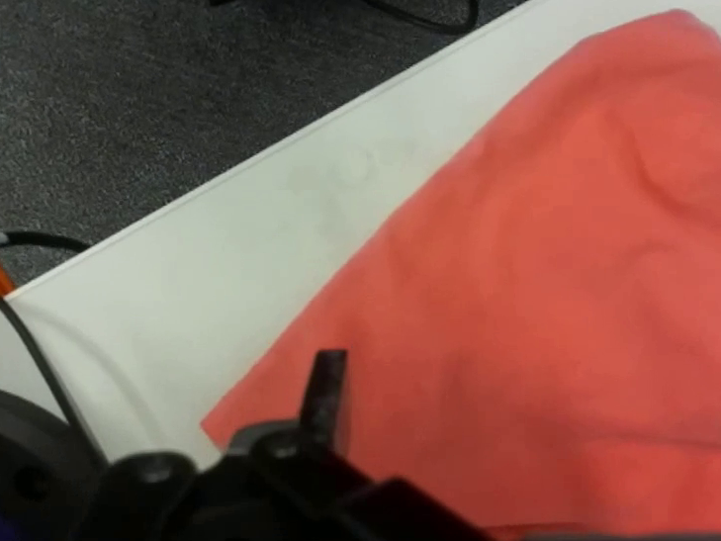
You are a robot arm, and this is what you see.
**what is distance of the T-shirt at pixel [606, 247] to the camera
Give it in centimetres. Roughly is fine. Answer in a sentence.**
The T-shirt at pixel [606, 247] has a depth from the camera of 25 centimetres.

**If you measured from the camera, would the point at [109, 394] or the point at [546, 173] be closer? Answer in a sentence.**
Of the point at [109, 394] and the point at [546, 173], the camera is closer to the point at [546, 173].

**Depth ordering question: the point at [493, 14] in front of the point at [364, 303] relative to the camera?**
no

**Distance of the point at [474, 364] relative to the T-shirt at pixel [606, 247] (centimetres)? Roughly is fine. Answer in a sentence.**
The 3D distance between the T-shirt at pixel [606, 247] and the point at [474, 364] comes to 6 centimetres.

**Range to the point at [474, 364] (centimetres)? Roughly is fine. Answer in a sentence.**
The camera sees the point at [474, 364] at a depth of 27 centimetres.

